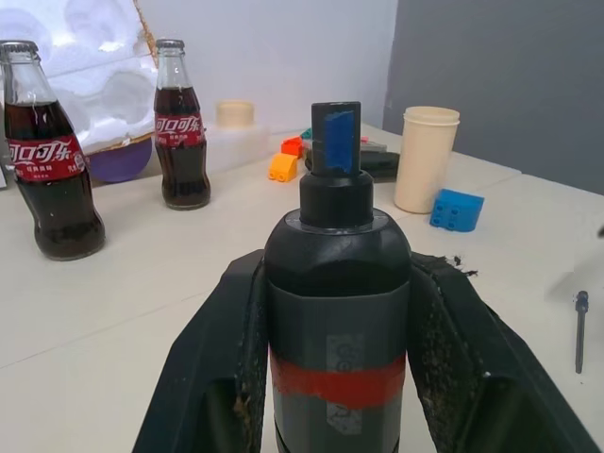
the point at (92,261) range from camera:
33.9cm.
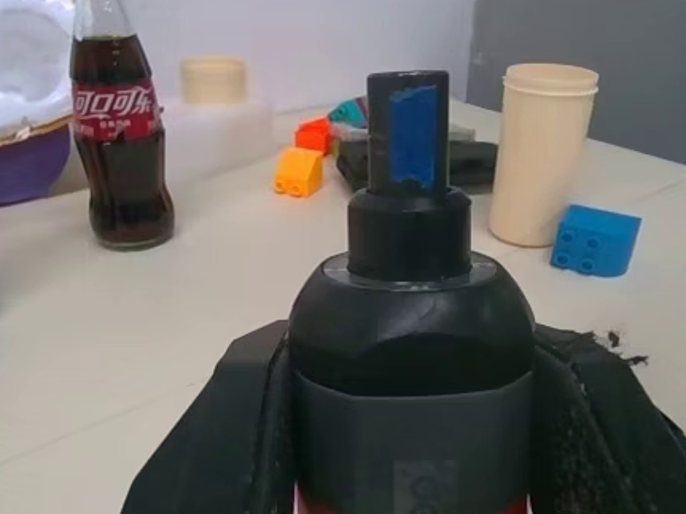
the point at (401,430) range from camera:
7.4cm.
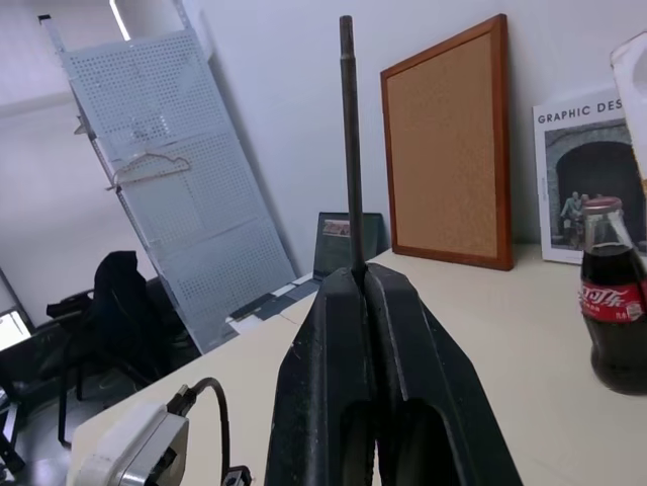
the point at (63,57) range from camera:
122.0cm.
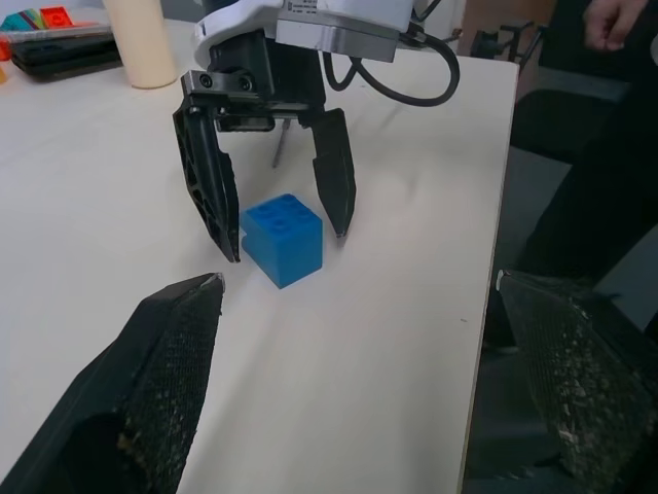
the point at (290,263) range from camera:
22.3cm.
